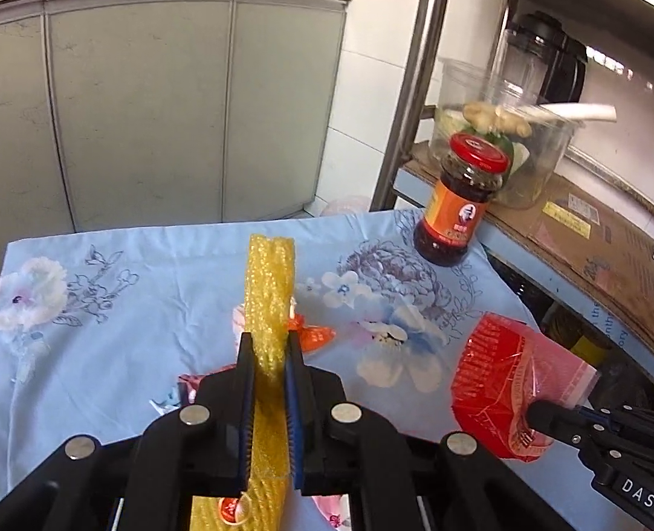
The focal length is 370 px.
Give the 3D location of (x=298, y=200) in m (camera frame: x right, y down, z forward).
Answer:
(-0.091, -0.215, 1.215)

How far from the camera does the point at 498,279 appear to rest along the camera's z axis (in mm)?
399

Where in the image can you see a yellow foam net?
(268, 287)

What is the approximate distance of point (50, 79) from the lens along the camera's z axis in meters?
0.453

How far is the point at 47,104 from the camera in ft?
1.560

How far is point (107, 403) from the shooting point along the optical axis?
210 mm

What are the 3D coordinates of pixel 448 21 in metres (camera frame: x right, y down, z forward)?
(0.313, -0.566, 0.715)

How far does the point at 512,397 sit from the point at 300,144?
993mm

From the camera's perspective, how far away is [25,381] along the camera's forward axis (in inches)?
7.48

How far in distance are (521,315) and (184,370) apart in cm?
33.3

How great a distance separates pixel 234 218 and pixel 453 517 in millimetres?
1033

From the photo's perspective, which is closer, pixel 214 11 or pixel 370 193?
pixel 214 11

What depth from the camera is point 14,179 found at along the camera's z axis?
0.497 m

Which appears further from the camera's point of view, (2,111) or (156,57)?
(156,57)

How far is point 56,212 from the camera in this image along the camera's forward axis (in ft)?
1.990

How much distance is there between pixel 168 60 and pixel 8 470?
28.82 inches

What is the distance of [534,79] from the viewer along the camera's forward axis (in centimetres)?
52.6

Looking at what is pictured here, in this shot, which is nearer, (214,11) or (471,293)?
(471,293)
